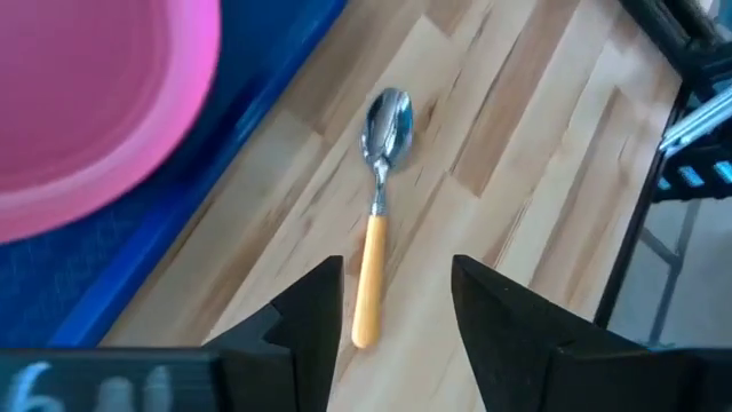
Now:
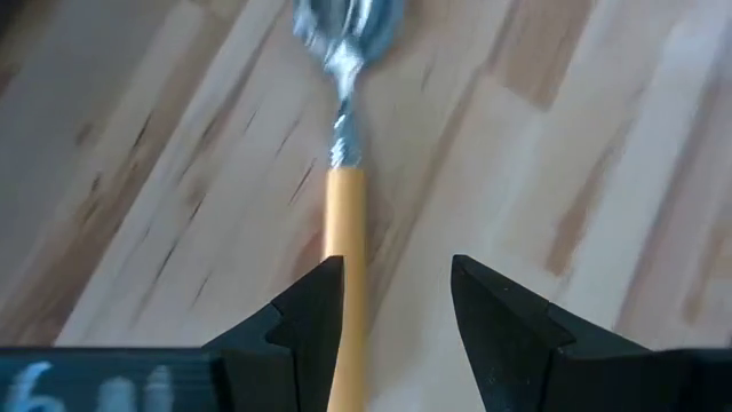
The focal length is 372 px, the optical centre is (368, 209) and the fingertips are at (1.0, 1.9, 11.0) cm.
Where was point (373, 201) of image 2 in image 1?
[389, 234]
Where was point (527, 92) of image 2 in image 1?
[469, 186]
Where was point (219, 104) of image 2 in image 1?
[322, 183]
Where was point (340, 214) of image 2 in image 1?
[372, 239]
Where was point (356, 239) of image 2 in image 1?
[379, 252]
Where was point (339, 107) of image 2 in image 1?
[376, 187]
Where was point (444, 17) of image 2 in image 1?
[431, 147]
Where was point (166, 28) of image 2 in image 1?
[305, 146]
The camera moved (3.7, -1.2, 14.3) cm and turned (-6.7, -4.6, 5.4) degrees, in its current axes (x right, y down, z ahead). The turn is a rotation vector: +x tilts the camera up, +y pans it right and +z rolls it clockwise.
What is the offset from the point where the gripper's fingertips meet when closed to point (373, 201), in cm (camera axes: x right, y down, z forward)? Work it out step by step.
Match in image 1: (389, 234)
Lens distortion: small
Without the rotation = (389, 234) rotated by (6.7, 4.6, -5.4) degrees = (419, 187)
Disparity in x = 419 − 373 = 46 px
Pixels from centre = 419 − 368 = 51 px
Depth = (focal length × move right − pixels from centre × move ahead) / disparity = (372 × 3.7 − 51 × 14.3) / 46 = (1376.4 − 729.3) / 46 = 647.1 / 46 = 14.1 cm
Right of the camera = (x − centre x) × depth / focal length = (373 − 368) × 14.1 / 372 = 0.2 cm
Down from the camera = (y − centre y) × depth / focal length = (201 − 209) × 14.1 / 372 = -0.3 cm
Offset = (right, down, depth) − fingertips = (0.2, -0.3, 14.1) − (1.0, 1.9, 11.0) = (-0.8, -2.2, 3.1) cm
Between the fingers? no
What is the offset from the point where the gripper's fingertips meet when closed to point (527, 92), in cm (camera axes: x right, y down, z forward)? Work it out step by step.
Match in image 1: (469, 186)
Lens distortion: small, but the parallax is too slight for a reliable depth
Depth ≈ 17.0 cm
Right of the camera = (x − centre x) × depth / focal length = (527 − 368) × 17.0 / 372 = 7.3 cm
Down from the camera = (y − centre y) × depth / focal length = (92 − 209) × 17.0 / 372 = -5.3 cm
Offset = (right, down, depth) − fingertips = (7.3, -5.3, 17.0) − (1.0, 1.9, 11.0) = (6.3, -7.2, 6.0) cm
Between the fingers? no
